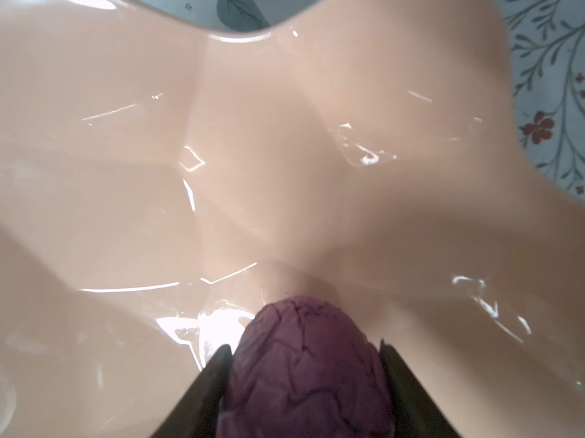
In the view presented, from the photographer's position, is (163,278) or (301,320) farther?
(163,278)

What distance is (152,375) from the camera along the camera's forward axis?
0.13 metres

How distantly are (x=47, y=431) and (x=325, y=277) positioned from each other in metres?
0.13

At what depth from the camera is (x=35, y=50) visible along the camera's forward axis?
70mm

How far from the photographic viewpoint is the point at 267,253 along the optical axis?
123 millimetres

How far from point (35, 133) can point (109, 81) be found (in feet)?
0.10

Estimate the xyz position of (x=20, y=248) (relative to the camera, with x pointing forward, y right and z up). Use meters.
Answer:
(0.100, -0.096, -0.010)

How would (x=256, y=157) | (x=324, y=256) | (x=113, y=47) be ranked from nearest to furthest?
(x=113, y=47)
(x=256, y=157)
(x=324, y=256)

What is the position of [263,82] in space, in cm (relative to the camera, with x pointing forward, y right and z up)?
(7.8, -0.8, 3.8)

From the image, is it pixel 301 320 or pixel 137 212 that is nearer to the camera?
pixel 301 320

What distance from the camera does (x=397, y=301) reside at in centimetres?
11.6

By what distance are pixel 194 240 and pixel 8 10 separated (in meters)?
0.08

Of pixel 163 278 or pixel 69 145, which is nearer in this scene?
pixel 69 145

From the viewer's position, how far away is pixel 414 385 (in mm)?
72

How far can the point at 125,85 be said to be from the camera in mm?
78

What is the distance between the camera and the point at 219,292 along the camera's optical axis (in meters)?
0.13

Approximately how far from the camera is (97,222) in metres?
0.10

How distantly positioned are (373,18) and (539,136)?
4.13 inches

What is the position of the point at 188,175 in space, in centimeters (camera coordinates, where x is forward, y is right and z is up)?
(10.4, -3.9, 1.6)

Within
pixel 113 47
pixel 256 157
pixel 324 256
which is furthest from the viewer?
pixel 324 256

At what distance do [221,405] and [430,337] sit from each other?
0.09 m

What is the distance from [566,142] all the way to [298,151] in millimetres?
124

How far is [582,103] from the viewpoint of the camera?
4.32 inches
